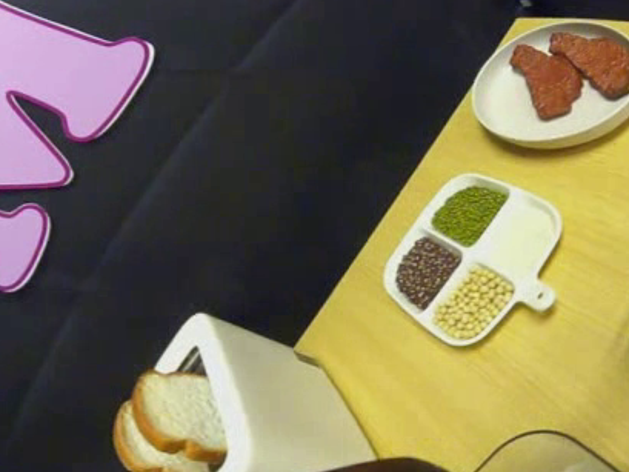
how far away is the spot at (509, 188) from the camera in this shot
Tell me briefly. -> Roughly 43.9 centimetres from the viewpoint.
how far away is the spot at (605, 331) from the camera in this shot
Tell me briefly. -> Roughly 31.0 centimetres from the viewpoint.
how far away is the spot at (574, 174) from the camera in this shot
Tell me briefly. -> Roughly 40.1 centimetres from the viewpoint.
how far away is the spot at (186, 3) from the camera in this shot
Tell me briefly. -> Roughly 53.3 centimetres from the viewpoint.
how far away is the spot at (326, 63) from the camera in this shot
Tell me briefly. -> Roughly 62.9 centimetres from the viewpoint.
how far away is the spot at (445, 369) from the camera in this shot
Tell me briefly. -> Roughly 40.6 centimetres from the viewpoint.
